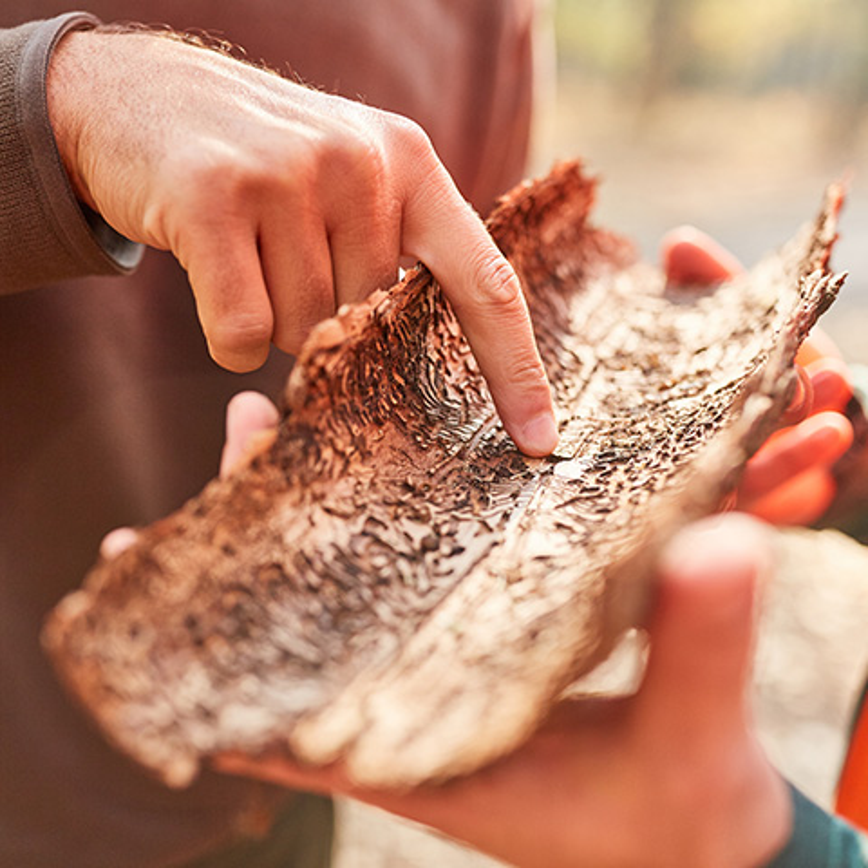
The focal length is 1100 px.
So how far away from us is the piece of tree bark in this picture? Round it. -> 35 centimetres
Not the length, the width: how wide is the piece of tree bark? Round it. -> 13 centimetres
